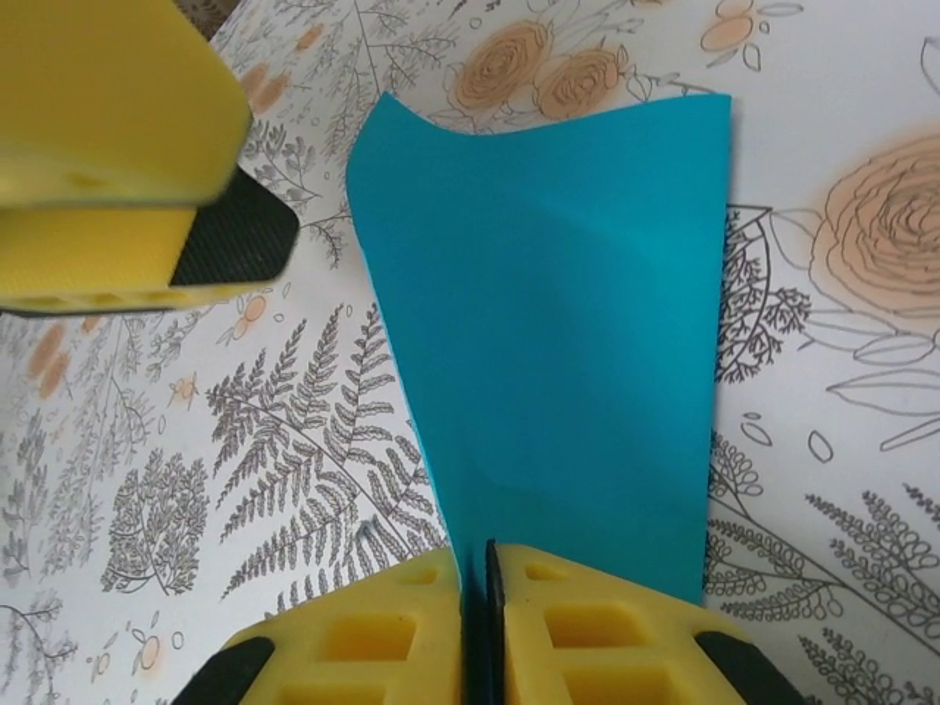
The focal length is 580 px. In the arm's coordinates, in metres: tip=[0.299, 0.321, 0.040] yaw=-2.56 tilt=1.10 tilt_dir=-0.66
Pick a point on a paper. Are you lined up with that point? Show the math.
Paper: pixel (544, 260)
Going straight down, the gripper lands at: (556, 593)
Gap right in the image ≈ 0.010 m (measured in the arm's xy plane; from this camera angle, the point appears left of the landing spot)
Gap up in the image ≈ 0.074 m
Image right, in the arm's axes = (cos(yaw), sin(yaw)) = (cos(-2.56), sin(-2.56)) = (-0.836, -0.549)
Image up, in the arm's axes = (-sin(yaw), cos(yaw)) = (0.549, -0.836)
Move = gap right * image right + gap up * image up = 0.010 * (-0.836, -0.549) + 0.074 * (0.549, -0.836) = (0.032, -0.067) m
Goal = tip + move = (0.299, 0.321) + (0.032, -0.067) = (0.331, 0.254) m
Length of the move = sqrt(0.032^2 + (-0.067)^2) = 0.074 m
Lined up (within 0.02 m)? 0.074 >= 0.02, so no
